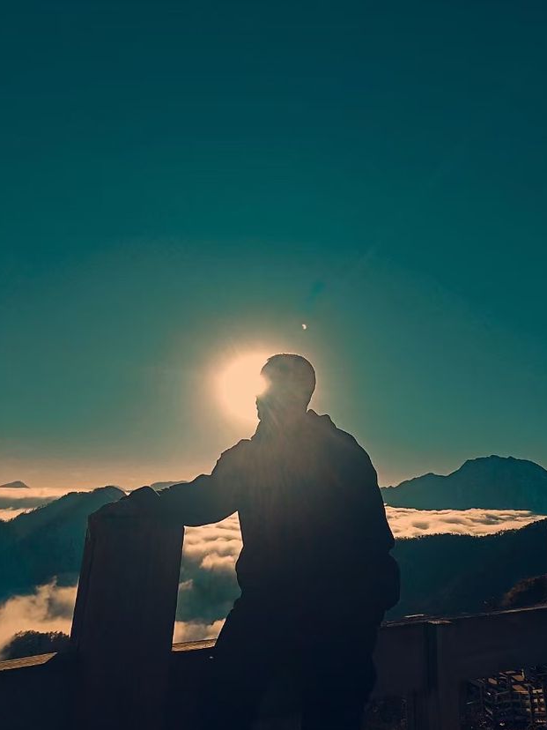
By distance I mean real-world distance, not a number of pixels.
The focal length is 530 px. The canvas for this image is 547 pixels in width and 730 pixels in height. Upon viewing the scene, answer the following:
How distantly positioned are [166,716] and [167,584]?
737mm

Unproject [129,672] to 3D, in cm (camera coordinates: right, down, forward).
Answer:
(-60, 129, 224)

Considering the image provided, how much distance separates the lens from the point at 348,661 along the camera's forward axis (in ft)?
8.46

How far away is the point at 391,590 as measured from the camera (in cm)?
272

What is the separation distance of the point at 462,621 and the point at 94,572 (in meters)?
3.68

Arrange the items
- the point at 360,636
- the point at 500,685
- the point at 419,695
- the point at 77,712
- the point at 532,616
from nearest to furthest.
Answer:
the point at 77,712 < the point at 360,636 < the point at 419,695 < the point at 532,616 < the point at 500,685

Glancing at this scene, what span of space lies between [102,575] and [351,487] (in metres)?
1.30

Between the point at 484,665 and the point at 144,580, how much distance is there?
12.9ft

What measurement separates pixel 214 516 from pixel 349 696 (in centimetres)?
108

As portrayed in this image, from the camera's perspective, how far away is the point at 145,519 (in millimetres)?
2345

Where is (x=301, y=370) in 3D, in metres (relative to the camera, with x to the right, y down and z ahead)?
(0.15, 0.04, 2.85)

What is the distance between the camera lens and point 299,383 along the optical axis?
2832 millimetres

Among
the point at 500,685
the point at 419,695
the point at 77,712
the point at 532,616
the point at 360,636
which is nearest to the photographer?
the point at 77,712

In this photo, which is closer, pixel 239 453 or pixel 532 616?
pixel 239 453

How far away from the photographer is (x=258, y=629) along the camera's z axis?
8.17ft

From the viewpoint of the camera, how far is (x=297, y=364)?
285 centimetres

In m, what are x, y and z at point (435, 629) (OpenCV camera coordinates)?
(1.31, 2.15, 4.34)

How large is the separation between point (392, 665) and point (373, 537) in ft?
6.37

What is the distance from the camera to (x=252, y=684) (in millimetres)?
2455

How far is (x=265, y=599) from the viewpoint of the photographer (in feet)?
8.29

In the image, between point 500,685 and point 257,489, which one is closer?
point 257,489

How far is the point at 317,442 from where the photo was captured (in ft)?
9.32

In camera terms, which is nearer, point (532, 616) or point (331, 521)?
point (331, 521)
